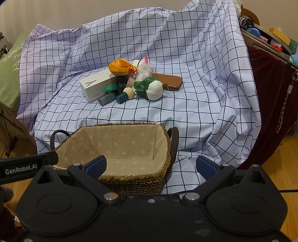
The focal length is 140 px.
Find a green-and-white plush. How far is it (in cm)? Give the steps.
Position in the image: (151, 87)
Edge pixels: (137, 81), (162, 95)
Apparent size = sqrt((162 - 137)**2 + (95 - 81)**2) = 29 px
Physical size ~ 7.9 cm
Distance from the camera = focal length * physical size / apparent size = 140 * 7.9 / 29 = 38.1 cm
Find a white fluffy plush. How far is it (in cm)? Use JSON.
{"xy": [144, 72], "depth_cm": 42.3}
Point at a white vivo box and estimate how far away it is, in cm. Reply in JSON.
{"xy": [95, 87], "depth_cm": 40.4}
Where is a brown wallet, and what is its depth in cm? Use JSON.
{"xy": [171, 81], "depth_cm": 44.7}
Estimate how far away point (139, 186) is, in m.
0.195
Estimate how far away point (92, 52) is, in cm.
55.2
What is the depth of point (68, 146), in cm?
28.5
